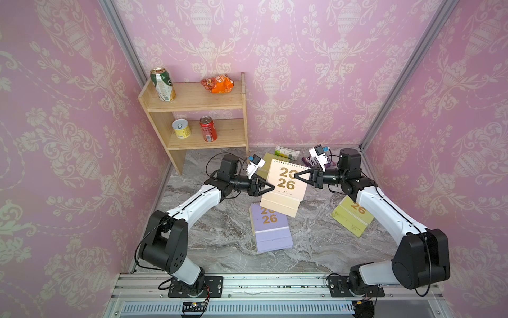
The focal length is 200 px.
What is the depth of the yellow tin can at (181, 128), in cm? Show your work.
Edge pixels: (179, 118), (183, 139)
Actual size ≈ 10.3 cm
Size in the image = √((183 − 179)² + (139 − 118)²) = 21 px
Distance from the camera = focal length × actual size ÷ size in the image = 200 × 10.3 ÷ 21 = 98.1 cm
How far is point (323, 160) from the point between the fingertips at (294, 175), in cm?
11.7
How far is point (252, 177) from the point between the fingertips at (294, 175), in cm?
16.2
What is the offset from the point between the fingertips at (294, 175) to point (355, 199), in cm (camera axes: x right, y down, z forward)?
16.2, 6.7, -13.6
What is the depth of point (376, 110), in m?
1.059
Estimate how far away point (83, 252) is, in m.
0.629
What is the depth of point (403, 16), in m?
0.735
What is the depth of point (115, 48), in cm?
75.5
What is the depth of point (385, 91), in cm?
97.5
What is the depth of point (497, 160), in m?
0.569
